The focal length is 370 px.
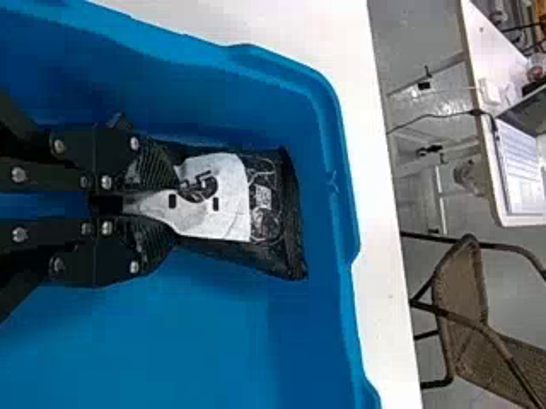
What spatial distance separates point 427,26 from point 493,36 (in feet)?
5.438

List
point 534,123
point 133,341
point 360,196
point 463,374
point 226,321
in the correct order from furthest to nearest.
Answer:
point 463,374 → point 534,123 → point 360,196 → point 226,321 → point 133,341

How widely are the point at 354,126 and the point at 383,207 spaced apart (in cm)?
9.1

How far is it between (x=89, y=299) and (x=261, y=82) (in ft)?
0.492

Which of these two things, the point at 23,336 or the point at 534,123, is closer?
the point at 23,336

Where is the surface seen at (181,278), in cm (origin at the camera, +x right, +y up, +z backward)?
(-5.7, -4.6, -23.5)

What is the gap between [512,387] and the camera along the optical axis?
1.095 metres

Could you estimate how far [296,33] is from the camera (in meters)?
0.345

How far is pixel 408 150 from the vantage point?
1.883m

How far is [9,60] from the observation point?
159mm

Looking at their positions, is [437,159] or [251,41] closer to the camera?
[251,41]

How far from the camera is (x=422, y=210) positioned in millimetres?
1998

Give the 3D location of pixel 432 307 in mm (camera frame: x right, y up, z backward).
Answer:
(468, -302, -1056)

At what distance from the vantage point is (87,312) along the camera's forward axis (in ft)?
0.654

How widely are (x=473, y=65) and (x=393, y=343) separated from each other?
2.554 ft

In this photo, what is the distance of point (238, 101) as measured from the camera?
0.732 ft

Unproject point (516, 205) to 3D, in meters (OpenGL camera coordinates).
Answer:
(0.602, -0.002, -0.877)

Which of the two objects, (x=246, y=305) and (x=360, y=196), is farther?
(x=360, y=196)

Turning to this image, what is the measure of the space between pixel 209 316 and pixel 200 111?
13.0 cm

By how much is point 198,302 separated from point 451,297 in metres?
1.210

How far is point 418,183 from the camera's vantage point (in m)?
2.024

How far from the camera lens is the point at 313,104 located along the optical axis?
0.236m

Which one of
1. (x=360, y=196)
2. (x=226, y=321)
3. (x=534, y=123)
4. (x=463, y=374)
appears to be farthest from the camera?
(x=463, y=374)
